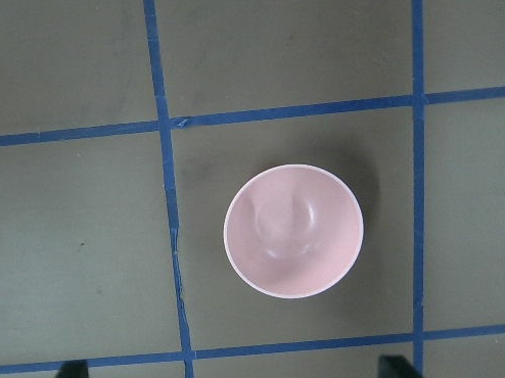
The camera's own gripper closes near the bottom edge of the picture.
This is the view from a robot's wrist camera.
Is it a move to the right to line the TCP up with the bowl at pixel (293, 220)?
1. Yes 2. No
1
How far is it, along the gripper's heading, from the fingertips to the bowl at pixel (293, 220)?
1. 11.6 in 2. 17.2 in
1
